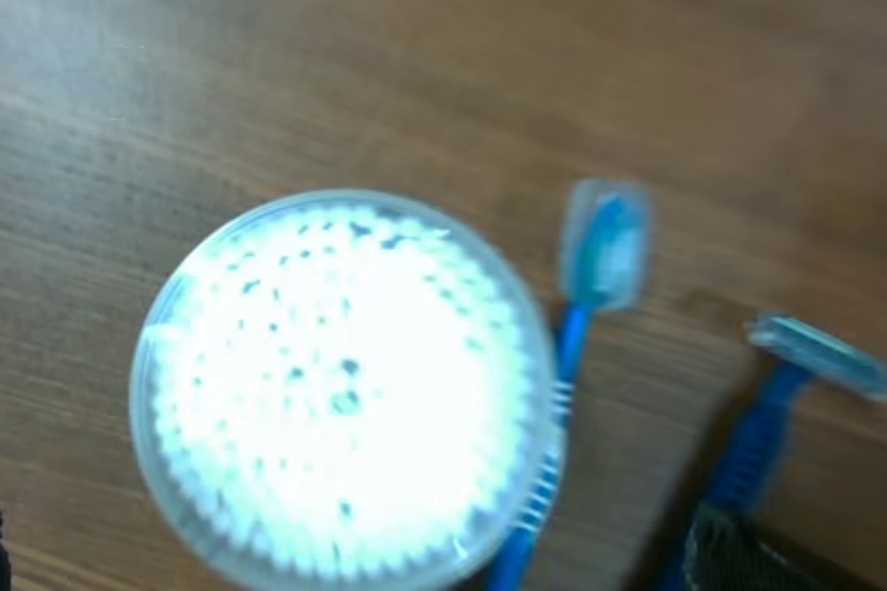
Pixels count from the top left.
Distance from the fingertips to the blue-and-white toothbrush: 0.130 m.
